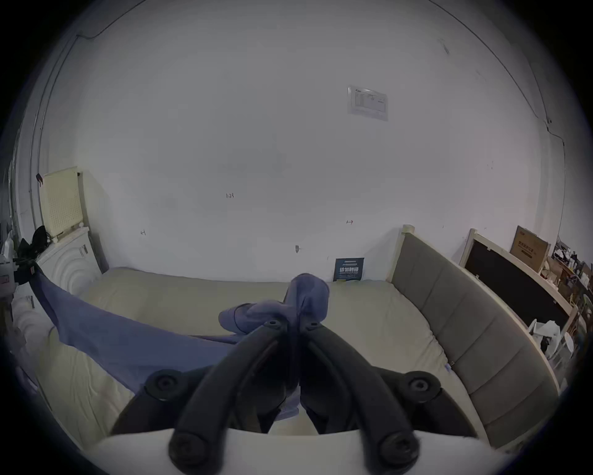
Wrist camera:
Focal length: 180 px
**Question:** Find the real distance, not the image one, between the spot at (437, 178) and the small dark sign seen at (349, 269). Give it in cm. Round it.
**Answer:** 81

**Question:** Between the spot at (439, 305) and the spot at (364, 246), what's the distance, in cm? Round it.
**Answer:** 52

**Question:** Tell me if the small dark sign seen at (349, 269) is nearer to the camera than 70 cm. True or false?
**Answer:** False.

